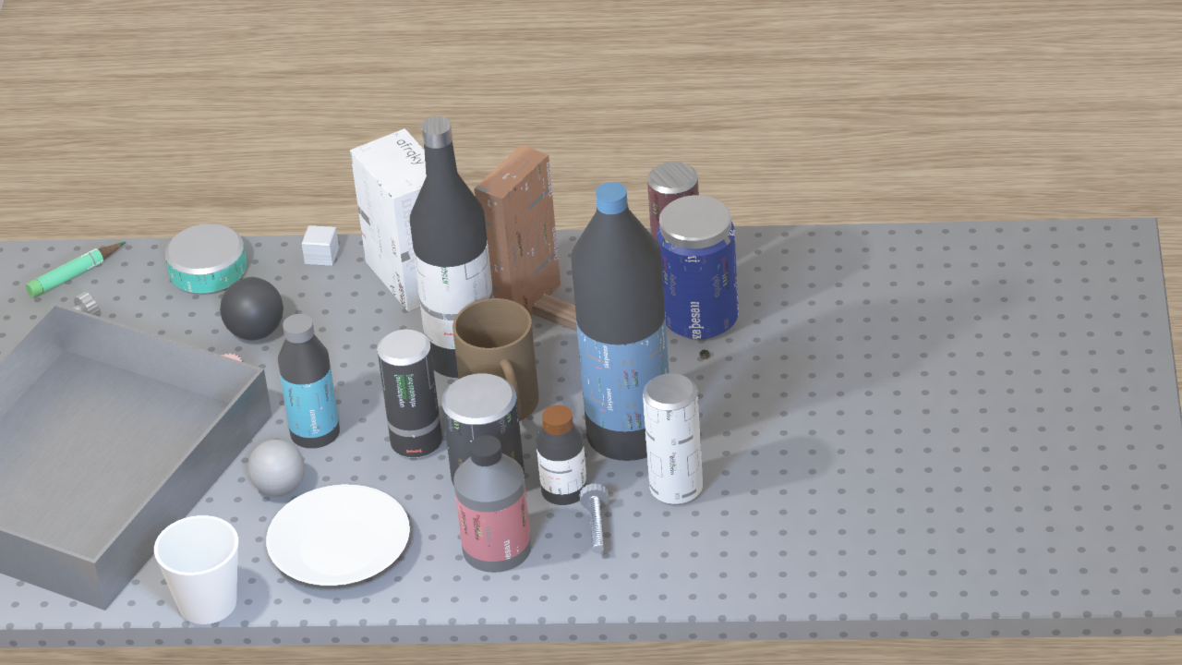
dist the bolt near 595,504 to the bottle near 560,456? 0.06 metres
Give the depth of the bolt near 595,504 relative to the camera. 3.32 metres
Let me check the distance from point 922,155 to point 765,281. 1.30 metres
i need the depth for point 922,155 4.85 metres
